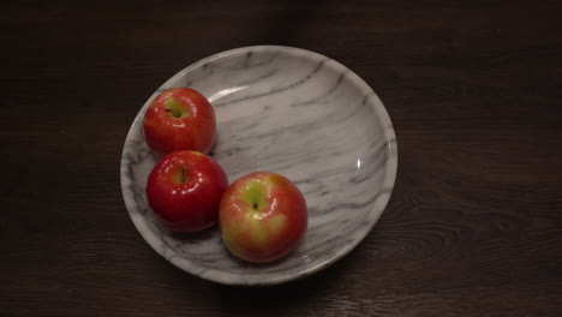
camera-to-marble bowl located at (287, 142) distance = 0.737 metres
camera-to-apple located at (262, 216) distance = 0.617 metres
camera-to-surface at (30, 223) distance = 0.743 metres
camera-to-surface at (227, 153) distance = 0.735 metres
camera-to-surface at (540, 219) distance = 0.703 metres
